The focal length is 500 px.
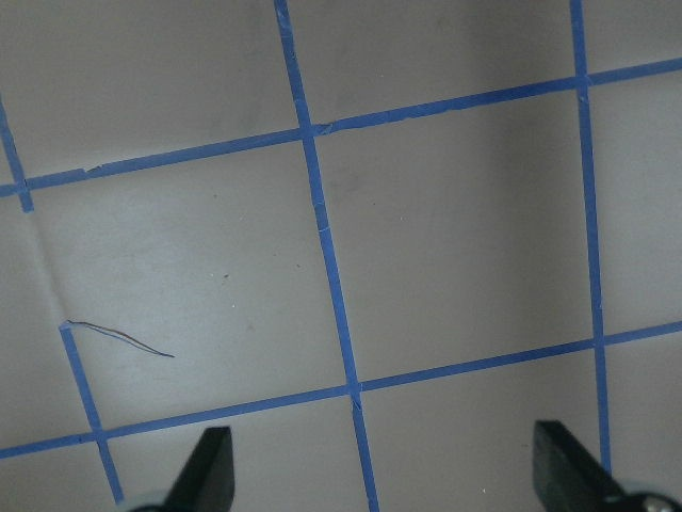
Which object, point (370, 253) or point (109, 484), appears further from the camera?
point (109, 484)

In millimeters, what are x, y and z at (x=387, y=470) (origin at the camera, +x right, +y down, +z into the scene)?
(44, 214, 494)

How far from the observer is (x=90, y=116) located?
1.345ft

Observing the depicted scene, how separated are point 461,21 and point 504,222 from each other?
6.82 inches

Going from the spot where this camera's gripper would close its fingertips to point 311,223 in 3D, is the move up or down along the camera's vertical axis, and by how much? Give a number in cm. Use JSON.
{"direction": "up", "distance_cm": 8.6}

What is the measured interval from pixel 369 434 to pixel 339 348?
3.76 inches

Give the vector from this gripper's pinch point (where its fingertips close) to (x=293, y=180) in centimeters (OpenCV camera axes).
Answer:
(-5.5, -12.3, 26.8)

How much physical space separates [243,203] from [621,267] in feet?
1.151

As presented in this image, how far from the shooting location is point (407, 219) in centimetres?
44.1

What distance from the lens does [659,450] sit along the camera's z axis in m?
0.504

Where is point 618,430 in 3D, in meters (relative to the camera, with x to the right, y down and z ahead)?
(0.277, 0.175, 0.497)

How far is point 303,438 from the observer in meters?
0.483

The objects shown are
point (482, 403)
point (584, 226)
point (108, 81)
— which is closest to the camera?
point (108, 81)

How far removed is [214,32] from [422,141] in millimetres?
192

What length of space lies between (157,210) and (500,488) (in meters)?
0.430

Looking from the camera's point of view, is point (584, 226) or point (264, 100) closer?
point (264, 100)

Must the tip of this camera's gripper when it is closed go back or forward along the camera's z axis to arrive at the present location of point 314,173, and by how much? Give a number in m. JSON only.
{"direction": "forward", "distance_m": 0.268}

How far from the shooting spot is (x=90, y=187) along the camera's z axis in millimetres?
422

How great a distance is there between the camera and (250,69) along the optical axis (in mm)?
408

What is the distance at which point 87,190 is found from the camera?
0.423 meters

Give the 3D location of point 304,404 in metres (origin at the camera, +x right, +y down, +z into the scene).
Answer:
(-0.037, 0.142, 0.475)

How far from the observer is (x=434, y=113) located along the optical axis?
422mm

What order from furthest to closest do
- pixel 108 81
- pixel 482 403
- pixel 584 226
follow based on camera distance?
pixel 482 403 → pixel 584 226 → pixel 108 81

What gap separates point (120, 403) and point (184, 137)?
25.6 cm

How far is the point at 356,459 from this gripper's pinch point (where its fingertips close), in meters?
0.360

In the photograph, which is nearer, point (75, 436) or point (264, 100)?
point (264, 100)

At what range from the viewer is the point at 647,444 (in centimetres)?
50.1
